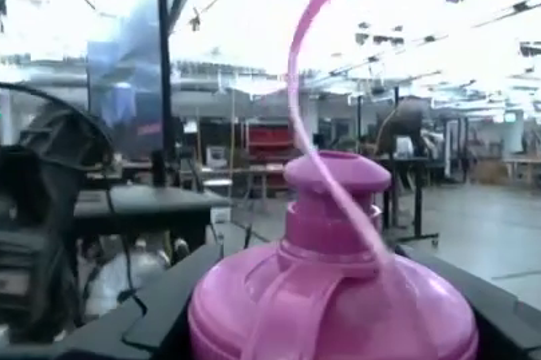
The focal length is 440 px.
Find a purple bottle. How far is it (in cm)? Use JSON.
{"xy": [307, 345], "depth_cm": 5.9}
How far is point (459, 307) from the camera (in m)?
0.072
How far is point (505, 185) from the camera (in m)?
5.584
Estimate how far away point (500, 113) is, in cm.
549.2
